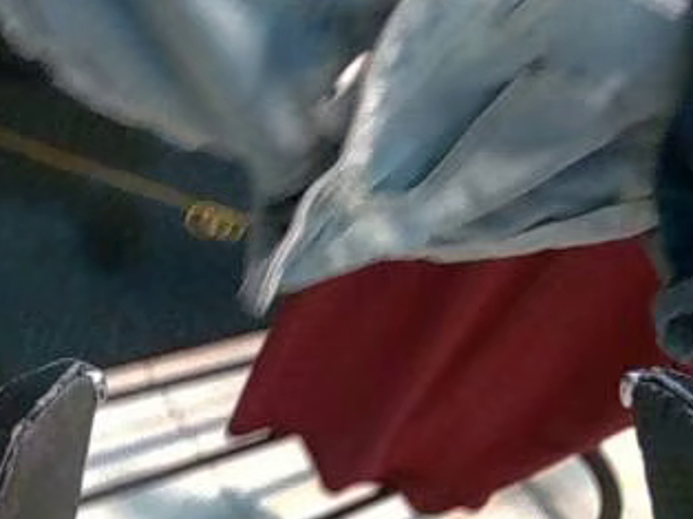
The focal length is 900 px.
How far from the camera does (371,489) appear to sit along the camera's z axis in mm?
987

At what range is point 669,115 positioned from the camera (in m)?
0.427

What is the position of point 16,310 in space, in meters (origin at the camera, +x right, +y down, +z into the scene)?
(-0.362, 0.056, 0.960)

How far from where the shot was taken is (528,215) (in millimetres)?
432

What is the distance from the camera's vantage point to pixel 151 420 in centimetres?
94.0

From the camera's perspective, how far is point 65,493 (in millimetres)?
100

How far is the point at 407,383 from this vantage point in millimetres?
776

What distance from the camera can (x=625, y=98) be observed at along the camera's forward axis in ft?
1.345

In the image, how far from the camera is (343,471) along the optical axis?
2.803 feet

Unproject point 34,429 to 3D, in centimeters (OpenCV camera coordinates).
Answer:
(-3.2, 1.7, 8.9)

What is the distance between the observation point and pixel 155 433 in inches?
36.70
